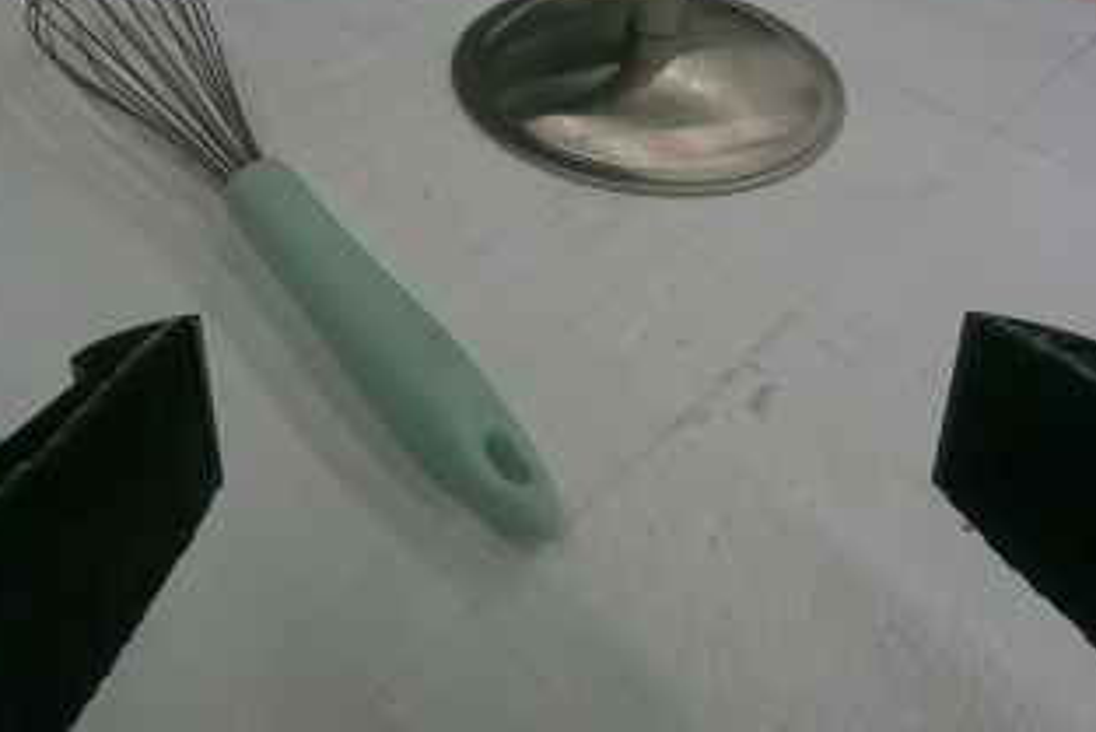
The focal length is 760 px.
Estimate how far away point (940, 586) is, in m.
0.16
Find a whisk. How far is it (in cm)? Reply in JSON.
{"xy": [113, 15], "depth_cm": 31.5}
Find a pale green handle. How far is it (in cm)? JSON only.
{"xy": [425, 387], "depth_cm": 16.8}
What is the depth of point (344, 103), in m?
0.28
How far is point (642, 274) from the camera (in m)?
0.22
